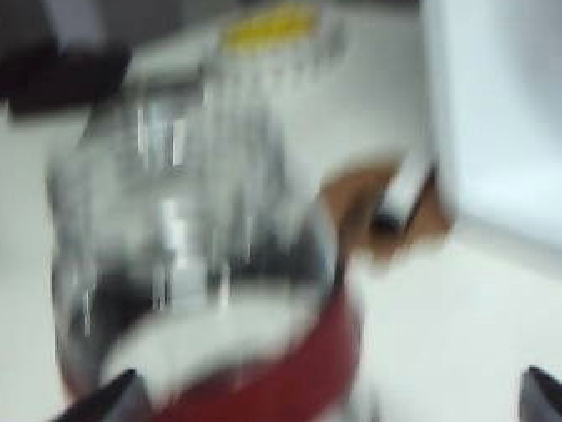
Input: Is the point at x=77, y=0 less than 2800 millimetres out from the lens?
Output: Yes
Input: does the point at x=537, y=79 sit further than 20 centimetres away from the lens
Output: Yes
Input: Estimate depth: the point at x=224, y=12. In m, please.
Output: 1.738 metres
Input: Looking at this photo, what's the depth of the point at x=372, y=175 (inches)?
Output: 16.0 inches
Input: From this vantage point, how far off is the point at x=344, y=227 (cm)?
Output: 36.8 centimetres
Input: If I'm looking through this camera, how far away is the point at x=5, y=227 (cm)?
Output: 43.7 centimetres
